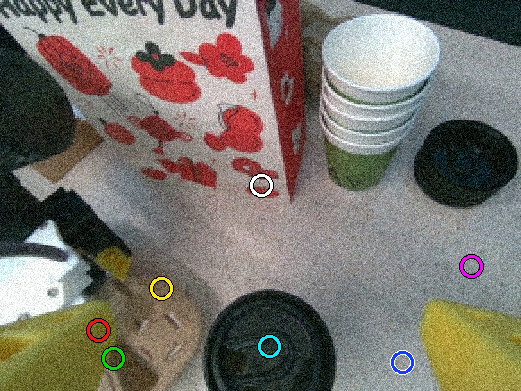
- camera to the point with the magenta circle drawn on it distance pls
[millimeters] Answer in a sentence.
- The camera sees the point with the magenta circle drawn on it at a depth of 327 millimeters.
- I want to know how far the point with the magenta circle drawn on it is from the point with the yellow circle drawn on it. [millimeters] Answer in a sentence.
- The vector from the point with the magenta circle drawn on it to the point with the yellow circle drawn on it has a length of 318 millimeters.
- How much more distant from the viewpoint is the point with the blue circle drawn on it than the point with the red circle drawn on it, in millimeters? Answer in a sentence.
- Taking the point with the red circle drawn on it as the reference, the point with the blue circle drawn on it is farther away by 207 millimeters.
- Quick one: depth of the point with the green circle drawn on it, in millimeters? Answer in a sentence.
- Measured from the camera, the point with the green circle drawn on it is 303 millimeters away.
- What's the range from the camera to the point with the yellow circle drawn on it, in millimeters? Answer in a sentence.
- From the lens, the point with the yellow circle drawn on it is about 317 millimeters away.
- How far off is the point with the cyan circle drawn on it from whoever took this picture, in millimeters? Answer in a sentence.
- The point with the cyan circle drawn on it has a depth from the camera of 207 millimeters.
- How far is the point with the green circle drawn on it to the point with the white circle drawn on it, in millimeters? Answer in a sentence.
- Measured point to point, the point with the green circle drawn on it and the point with the white circle drawn on it are 230 millimeters apart.
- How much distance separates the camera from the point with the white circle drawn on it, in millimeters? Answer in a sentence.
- Looking through the camera, the point with the white circle drawn on it is about 365 millimeters away.
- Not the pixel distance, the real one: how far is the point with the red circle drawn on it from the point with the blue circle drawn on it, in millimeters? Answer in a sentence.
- The real-world distance between the point with the red circle drawn on it and the point with the blue circle drawn on it is approximately 295 millimeters.
